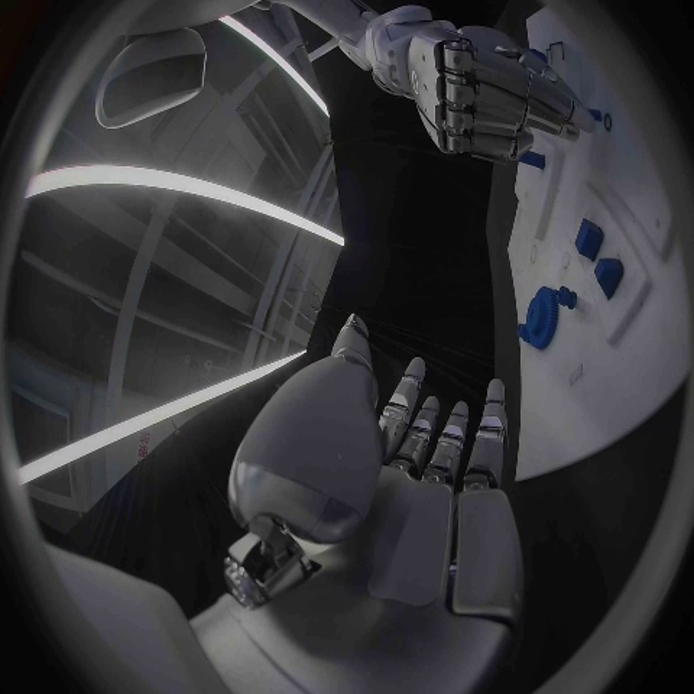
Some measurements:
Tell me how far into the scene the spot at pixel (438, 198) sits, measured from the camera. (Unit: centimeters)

107.8 centimeters

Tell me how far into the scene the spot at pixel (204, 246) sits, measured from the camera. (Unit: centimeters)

145.6 centimeters

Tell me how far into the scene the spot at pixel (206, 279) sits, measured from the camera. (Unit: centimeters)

155.4 centimeters

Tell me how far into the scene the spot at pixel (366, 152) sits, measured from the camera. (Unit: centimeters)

109.6 centimeters

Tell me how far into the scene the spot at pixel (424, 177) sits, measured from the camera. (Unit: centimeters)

103.3 centimeters

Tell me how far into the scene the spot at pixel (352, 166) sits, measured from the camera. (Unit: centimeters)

121.9 centimeters

